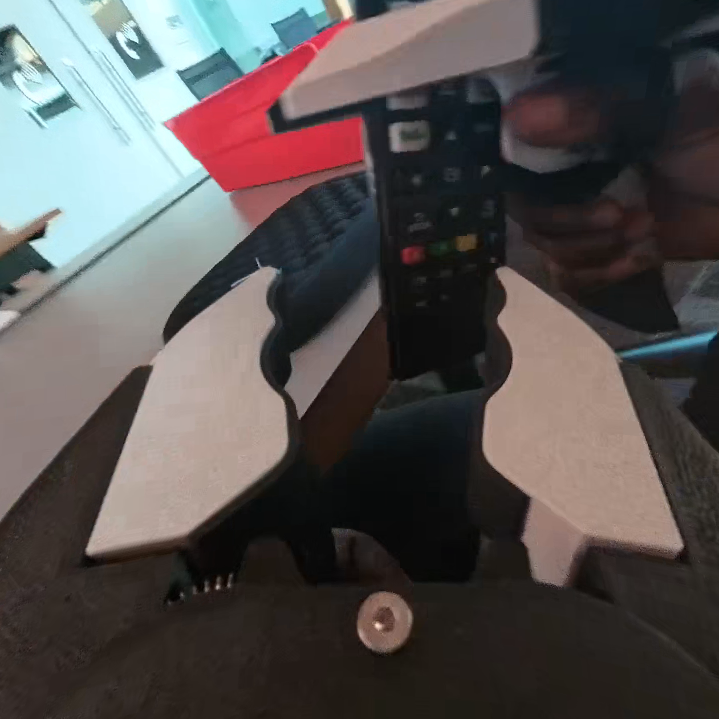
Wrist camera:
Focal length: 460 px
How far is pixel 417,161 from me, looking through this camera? About 11.4 cm
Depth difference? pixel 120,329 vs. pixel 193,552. About 29.9 cm
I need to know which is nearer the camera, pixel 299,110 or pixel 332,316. Pixel 299,110
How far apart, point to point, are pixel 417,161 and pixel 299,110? About 3.4 cm
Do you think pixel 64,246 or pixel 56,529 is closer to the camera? Pixel 56,529
